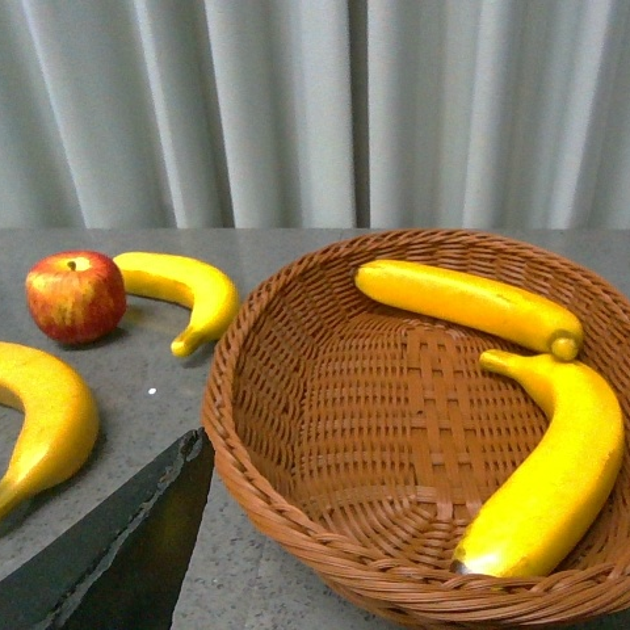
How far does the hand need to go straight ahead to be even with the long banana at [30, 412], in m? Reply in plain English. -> The axial distance from the jaws to the long banana at [30, 412] is 0.160 m.
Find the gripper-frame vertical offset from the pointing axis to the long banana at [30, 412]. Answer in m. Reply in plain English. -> In gripper coordinates, the vertical correction needed to align with the long banana at [30, 412] is 0.129 m down.
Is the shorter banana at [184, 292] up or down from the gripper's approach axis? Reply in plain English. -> To aim directly at the shorter banana at [184, 292], the end effector must shift, in its own frame, down.
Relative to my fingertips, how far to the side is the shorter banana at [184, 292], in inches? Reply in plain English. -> The sideways correction needed to align the end effector with the shorter banana at [184, 292] is 6.6 in to the left.
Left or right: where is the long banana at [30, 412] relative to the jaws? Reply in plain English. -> The lateral correction needed for the long banana at [30, 412] is to the left.
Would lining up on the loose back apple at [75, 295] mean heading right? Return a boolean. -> false
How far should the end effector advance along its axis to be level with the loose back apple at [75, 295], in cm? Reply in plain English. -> Moving straight along its axis, the tool tip reaches the level of the loose back apple at [75, 295] after 27.7 cm.
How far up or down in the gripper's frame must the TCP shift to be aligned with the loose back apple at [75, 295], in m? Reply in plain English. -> The up/down move of the end effector in its own frame that lines it up with the loose back apple at [75, 295] is 0.113 m down.
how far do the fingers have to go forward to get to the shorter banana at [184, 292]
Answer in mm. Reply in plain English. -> The shorter banana at [184, 292] lies ahead of the gripper tips, along the gripper axis, by 330 mm.
